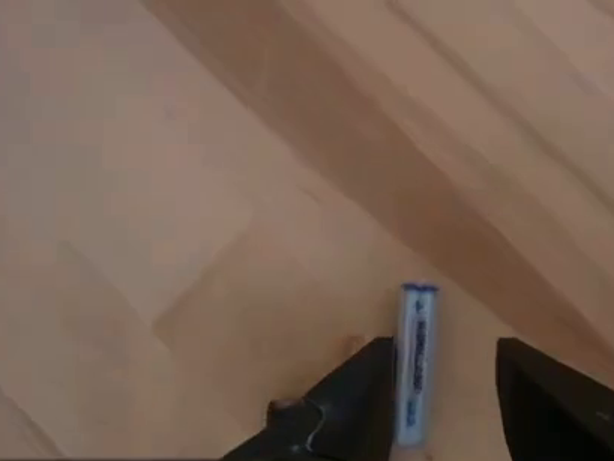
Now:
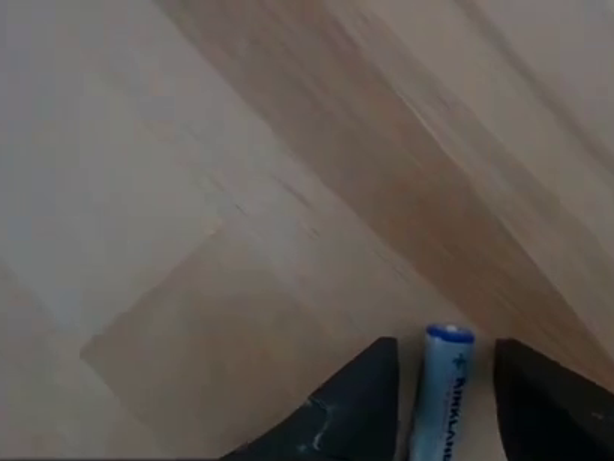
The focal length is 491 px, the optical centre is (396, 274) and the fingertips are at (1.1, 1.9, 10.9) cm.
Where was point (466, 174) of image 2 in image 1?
[450, 178]
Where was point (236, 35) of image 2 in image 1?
[254, 74]
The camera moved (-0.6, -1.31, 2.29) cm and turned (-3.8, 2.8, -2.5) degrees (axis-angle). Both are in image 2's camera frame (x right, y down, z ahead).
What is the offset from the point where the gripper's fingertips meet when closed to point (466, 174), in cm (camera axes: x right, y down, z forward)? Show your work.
Match in image 1: (450, 178)
Lens distortion: small
With the camera's turn undone = (450, 178) rotated by (3.8, -2.8, 2.5) degrees = (431, 146)
Disparity in x = 431 - 466 = -35 px
Pixels from centre = 431 - 396 = 35 px
Depth = (focal length * move right - pixels from centre * move ahead) / disparity = (491 * (-0.6) - 35 * 2.29) / (-35) = (-294.6 - 80.15) / (-35) = -374.75 / (-35) = 10.7 cm
Right of the camera = (x - centre x) * depth / focal length = (466 - 396) * 10.7 / 491 = 1.5 cm
Down from the camera = (y - centre y) * depth / focal length = (174 - 274) * 10.7 / 491 = -2.2 cm
From the fingertips = (right, down, depth) - fingertips = (1.5, -2.2, 10.7) - (1.1, 1.9, 10.9) = (0.4, -4.1, -0.2) cm
Between the fingers? no
